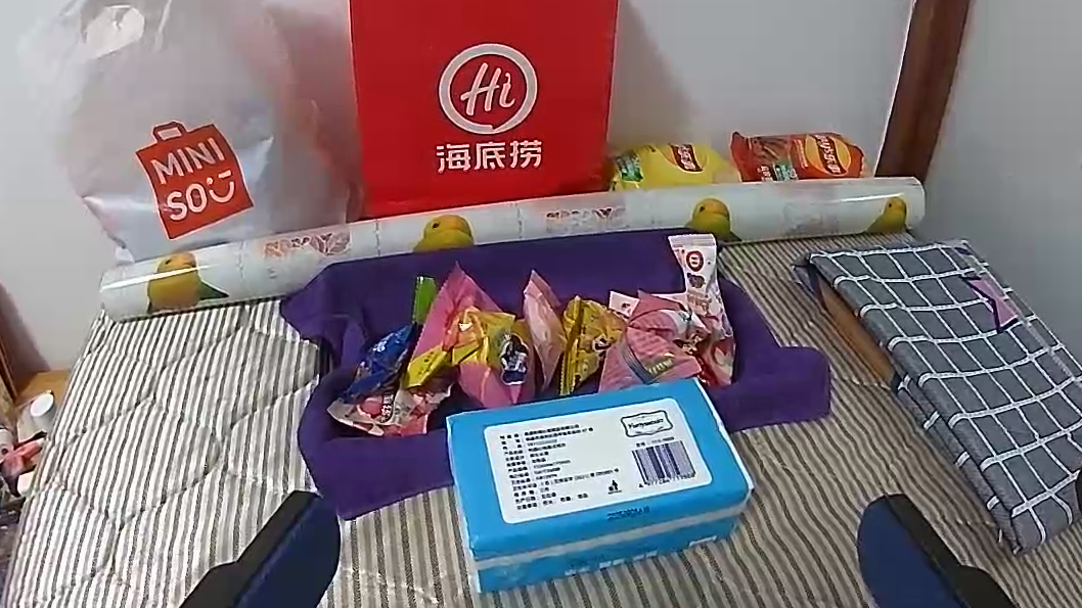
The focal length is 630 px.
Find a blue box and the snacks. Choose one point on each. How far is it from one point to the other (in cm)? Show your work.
Blue box: at (595, 479), depth ≈ 32.3 cm
Snacks: at (548, 349), depth ≈ 41.9 cm
Difference across the image ≈ 7.1 cm
Depth difference = 41.9 - 32.3 = 9.6 cm
Straight-line distance = sqrt(difference across the image^2 + depth difference^2) = sqrt(7.1^2 + 9.6^2) = 11.9 cm
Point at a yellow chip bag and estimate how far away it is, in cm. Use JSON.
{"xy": [670, 167], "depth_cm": 64.9}
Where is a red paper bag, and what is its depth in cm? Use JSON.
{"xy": [487, 81], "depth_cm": 50.0}
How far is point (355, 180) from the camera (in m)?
0.59
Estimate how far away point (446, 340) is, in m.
0.40
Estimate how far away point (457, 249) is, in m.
0.52
